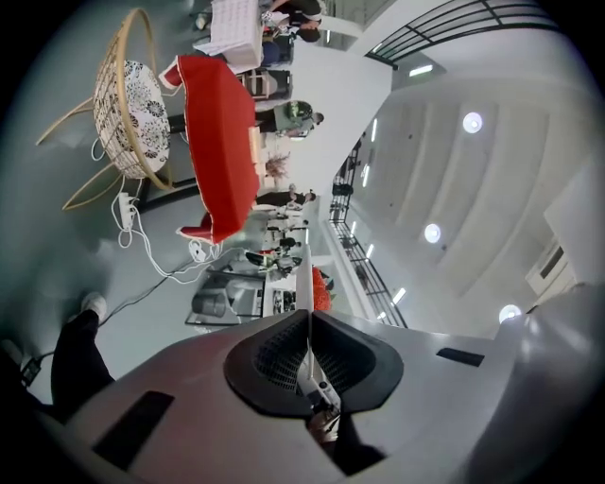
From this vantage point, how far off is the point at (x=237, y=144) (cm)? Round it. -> ~55 centimeters.
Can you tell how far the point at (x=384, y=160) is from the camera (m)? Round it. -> ~5.02 meters.
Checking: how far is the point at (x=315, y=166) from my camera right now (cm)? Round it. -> ~353 centimeters.
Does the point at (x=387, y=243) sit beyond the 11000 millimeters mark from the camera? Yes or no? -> No.
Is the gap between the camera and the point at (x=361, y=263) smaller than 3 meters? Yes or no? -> No.
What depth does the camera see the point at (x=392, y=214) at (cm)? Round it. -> ~543 centimeters.
